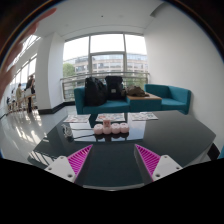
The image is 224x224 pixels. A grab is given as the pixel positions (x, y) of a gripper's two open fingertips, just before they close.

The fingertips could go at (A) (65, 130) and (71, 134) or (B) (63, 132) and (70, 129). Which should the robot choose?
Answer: B

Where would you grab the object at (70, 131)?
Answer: [[62, 133], [74, 130]]

